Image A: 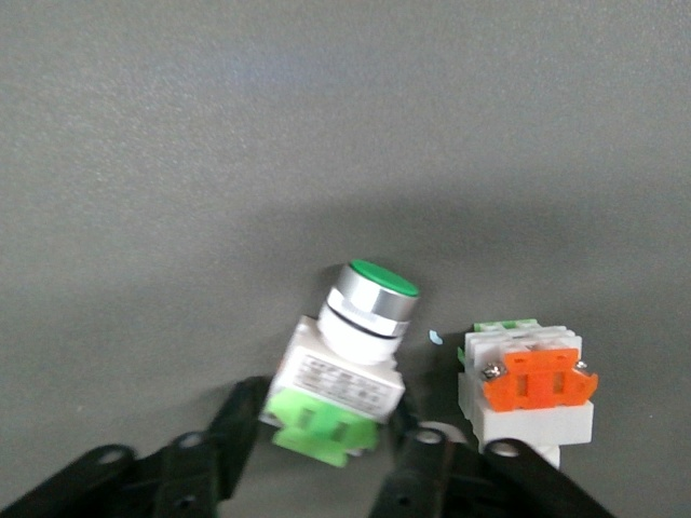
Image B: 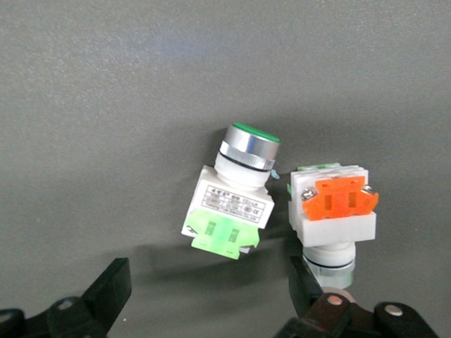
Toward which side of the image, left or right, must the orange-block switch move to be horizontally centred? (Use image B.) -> left
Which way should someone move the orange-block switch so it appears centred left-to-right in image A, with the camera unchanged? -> left
